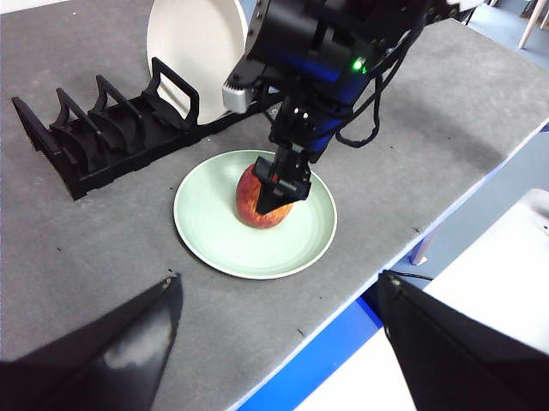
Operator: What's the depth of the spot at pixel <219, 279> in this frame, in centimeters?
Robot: Roughly 44.0 centimeters
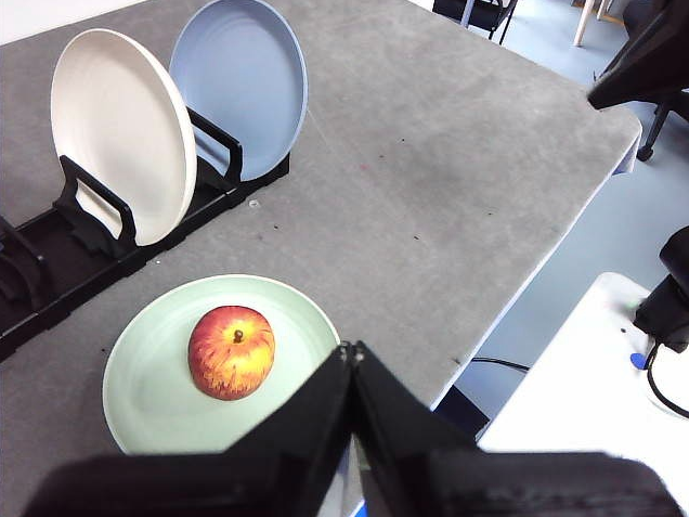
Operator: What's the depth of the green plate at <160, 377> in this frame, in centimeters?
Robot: Roughly 43.5 centimeters
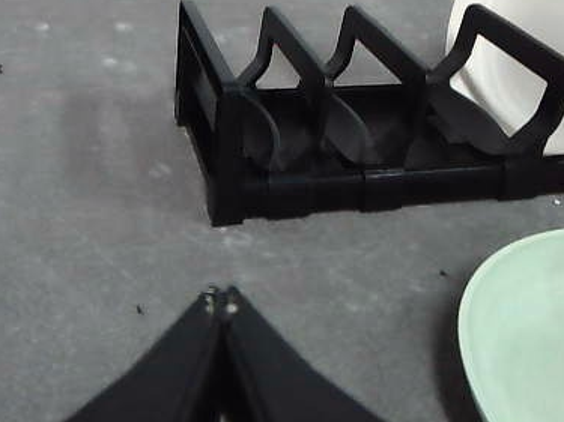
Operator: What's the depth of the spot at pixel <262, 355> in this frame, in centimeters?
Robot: Roughly 10.2 centimeters
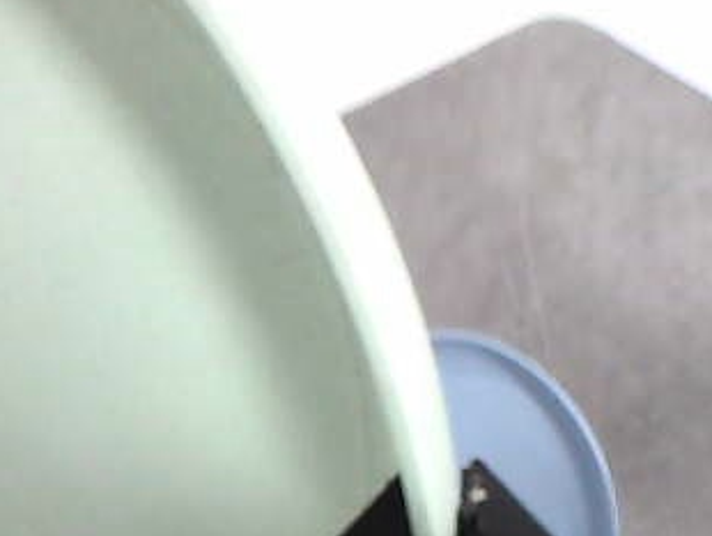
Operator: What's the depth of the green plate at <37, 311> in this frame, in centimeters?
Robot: Roughly 18.8 centimeters
